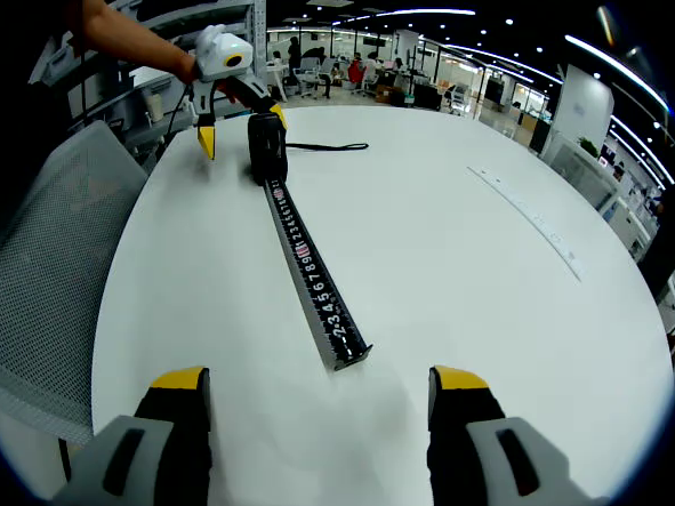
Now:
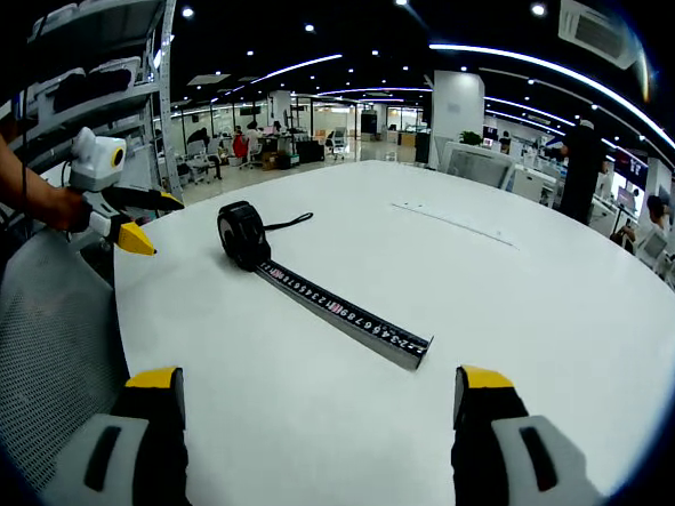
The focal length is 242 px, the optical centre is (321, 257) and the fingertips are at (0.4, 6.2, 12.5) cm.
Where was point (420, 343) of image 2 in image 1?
[357, 344]
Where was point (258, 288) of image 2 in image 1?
[255, 204]
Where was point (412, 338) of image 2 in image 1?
[353, 331]
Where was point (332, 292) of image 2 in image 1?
[310, 233]
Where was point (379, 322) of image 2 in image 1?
[332, 290]
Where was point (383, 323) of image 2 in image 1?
[334, 293]
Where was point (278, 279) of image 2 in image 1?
[275, 200]
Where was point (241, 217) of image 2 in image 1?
[273, 128]
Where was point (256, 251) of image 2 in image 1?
[273, 166]
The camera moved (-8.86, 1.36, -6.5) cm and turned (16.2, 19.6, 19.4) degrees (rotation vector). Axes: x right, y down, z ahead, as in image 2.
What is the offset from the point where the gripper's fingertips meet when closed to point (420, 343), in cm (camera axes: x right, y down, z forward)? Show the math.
In image 1: (357, 344)
Lens distortion: too large to triangulate
Depth by eye: about 19.3 cm
Right of the camera: about 8.9 cm
Down from the camera: about 7.7 cm
From the fingertips = (right, down, depth) - fingertips = (8.9, 7.7, 19.3) - (0.4, 6.2, 12.5) = (8.5, 1.5, 6.8) cm
If I closed now, would that point be between the fingertips? no
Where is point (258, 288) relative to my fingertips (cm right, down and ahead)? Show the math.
In image 1: (255, 204)
Lens distortion: small
Corrected for the turn = (255, 204) rotated by (-16.2, -19.6, -19.4) degrees = (150, 314)
Shift in x = 150 - 258 = -108 px
Pixels from centre = 150 - 321 = -171 px
Depth = (focal length * move right - pixels from centre * move ahead) / shift = (242 * (-8.86) - (-171) * (-6.5)) / (-108) = (-2144.12 - 1111.5) / (-108) = -3255.62 / (-108) = 30.1 cm
Right of the camera: about -8.0 cm
Down from the camera: about 4.0 cm
From the fingertips = (right, down, depth) - fingertips = (-8.0, 4.0, 30.1) - (0.4, 6.2, 12.5) = (-8.4, -2.2, 17.6) cm
If I closed now, would that point be between the fingertips? no
